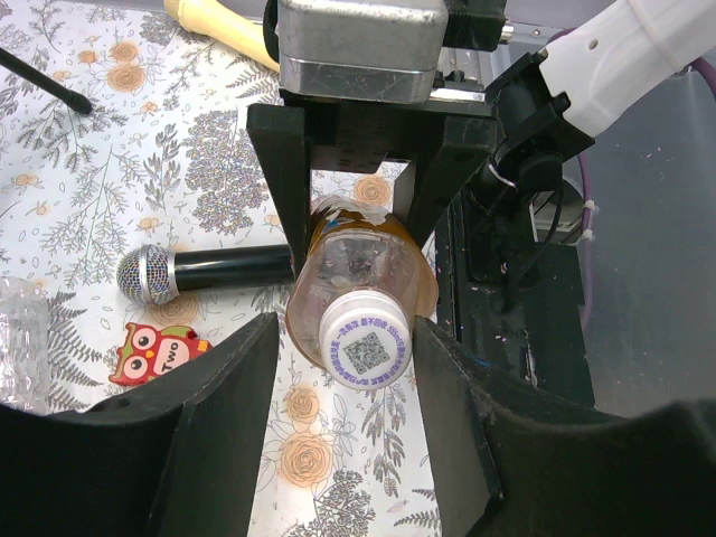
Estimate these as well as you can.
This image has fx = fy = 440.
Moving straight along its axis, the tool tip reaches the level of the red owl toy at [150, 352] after 3.5 in.
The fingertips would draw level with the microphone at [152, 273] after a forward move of 5.4 in.
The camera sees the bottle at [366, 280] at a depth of 6.5 in.
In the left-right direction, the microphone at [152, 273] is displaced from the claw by 6.1 in left.
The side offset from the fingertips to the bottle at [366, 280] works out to 0.3 in right.
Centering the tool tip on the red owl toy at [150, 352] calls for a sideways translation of 6.2 in left.
